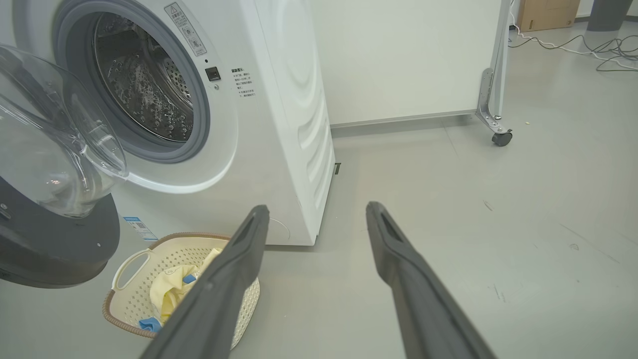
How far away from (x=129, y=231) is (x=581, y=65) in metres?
2.42

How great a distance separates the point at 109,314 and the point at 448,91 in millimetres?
1215

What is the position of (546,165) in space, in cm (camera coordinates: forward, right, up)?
(75.8, 71.7, 4.5)

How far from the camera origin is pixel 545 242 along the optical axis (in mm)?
557

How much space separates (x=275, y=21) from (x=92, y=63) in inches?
16.57

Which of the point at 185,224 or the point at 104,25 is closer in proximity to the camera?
the point at 104,25

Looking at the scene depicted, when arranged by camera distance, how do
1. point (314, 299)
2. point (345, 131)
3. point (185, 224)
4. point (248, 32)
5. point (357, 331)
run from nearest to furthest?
point (248, 32) < point (357, 331) < point (314, 299) < point (185, 224) < point (345, 131)

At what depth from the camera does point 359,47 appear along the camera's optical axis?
0.92 m

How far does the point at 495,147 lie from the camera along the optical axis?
0.89m

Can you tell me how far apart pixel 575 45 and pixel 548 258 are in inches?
81.12

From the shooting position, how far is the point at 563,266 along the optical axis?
0.51 metres

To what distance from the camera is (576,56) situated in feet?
4.83

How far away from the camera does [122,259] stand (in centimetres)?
78.8

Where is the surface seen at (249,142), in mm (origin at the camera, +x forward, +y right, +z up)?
(478, -132, 70)

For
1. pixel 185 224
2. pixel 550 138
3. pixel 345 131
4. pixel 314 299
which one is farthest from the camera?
pixel 345 131

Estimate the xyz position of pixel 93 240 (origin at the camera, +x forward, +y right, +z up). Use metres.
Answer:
(0.372, -0.348, -0.095)

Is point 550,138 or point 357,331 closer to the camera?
point 357,331

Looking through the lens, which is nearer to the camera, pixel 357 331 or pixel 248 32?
pixel 248 32

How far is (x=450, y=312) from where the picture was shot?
6.7 centimetres

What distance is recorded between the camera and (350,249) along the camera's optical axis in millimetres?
650

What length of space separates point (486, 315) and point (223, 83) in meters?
0.65

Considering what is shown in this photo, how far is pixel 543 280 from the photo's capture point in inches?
19.33

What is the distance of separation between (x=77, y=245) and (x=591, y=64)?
2296 millimetres
